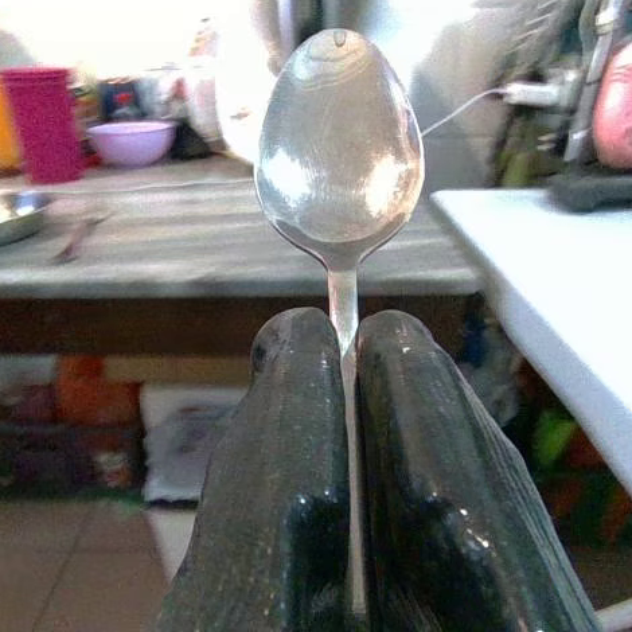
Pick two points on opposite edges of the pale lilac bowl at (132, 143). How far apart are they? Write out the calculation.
Physical span ≈ 12.4 cm
Edges: (92, 143), (171, 143)
Apparent span = 171 - 92 = 79 px
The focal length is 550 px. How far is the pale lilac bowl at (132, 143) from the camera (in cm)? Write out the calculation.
Distance from the camera = focal length · physical span / apparent span = 550 · 12.4 / 79 = 86.3 cm
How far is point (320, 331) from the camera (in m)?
0.09
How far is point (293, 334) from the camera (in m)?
0.09
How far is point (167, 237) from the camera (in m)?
0.53
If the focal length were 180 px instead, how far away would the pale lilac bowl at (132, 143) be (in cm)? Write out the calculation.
Distance from the camera = focal length · physical span / apparent span = 180 · 12.4 / 79 = 28.3 cm
